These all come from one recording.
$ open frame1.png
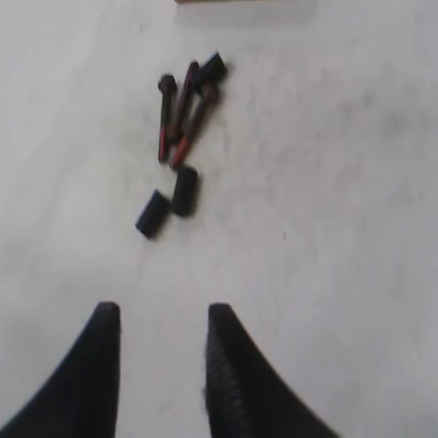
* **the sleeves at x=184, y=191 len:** 4 centimetres
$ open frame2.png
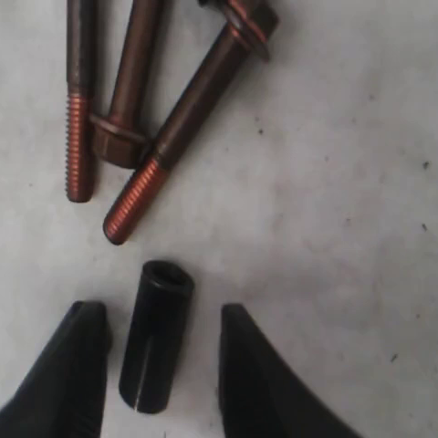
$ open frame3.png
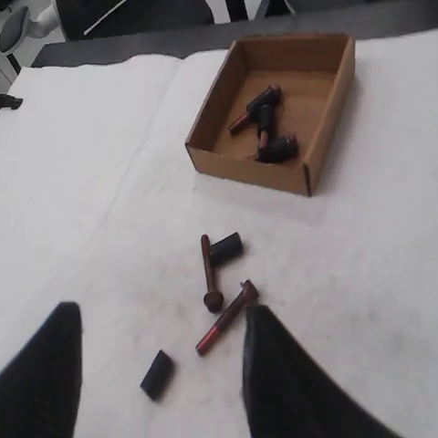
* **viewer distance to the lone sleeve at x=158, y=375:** 37 centimetres
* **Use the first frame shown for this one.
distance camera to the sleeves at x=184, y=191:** 35 centimetres
